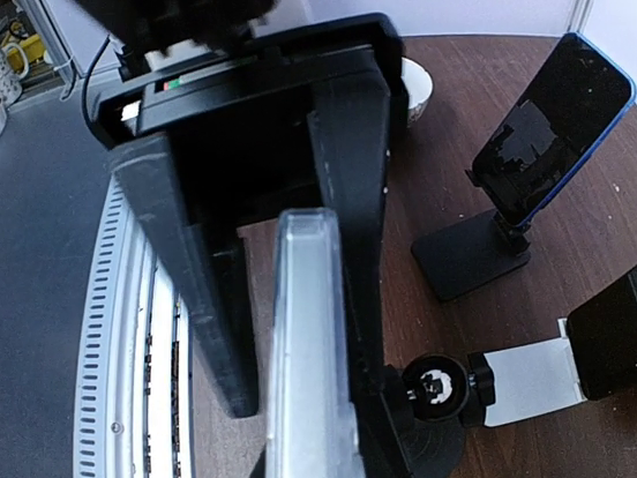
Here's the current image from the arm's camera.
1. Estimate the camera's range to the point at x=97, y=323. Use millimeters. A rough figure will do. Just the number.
362
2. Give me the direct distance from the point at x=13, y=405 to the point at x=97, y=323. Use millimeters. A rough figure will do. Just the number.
148
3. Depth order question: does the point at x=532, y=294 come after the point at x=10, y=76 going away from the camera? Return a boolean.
False
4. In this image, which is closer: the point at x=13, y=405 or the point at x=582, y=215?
point at x=13, y=405
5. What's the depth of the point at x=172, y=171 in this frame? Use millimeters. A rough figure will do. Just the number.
92
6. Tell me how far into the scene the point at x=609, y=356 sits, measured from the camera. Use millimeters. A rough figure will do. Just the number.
206
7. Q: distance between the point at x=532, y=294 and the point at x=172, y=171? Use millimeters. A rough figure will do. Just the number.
365
